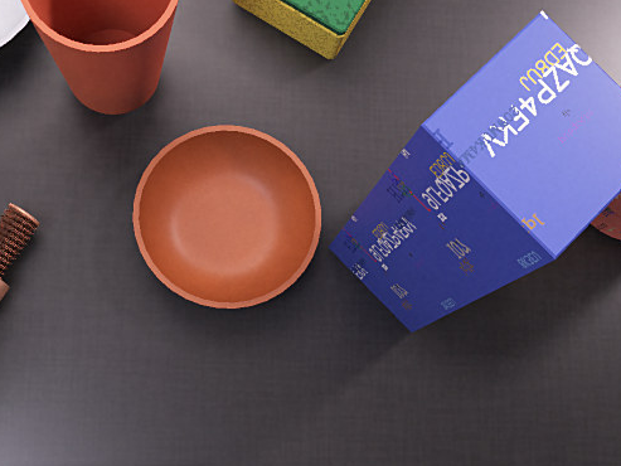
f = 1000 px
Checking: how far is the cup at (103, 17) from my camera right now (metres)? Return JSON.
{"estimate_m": 0.545}
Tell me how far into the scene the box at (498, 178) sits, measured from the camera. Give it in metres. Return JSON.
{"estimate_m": 0.349}
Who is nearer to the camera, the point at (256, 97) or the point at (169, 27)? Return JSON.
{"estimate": "point at (169, 27)"}
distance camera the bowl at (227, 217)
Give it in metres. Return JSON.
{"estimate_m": 0.544}
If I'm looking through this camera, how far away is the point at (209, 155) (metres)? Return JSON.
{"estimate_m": 0.542}
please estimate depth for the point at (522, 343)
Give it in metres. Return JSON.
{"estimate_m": 0.556}
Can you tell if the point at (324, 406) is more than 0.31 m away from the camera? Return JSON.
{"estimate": true}
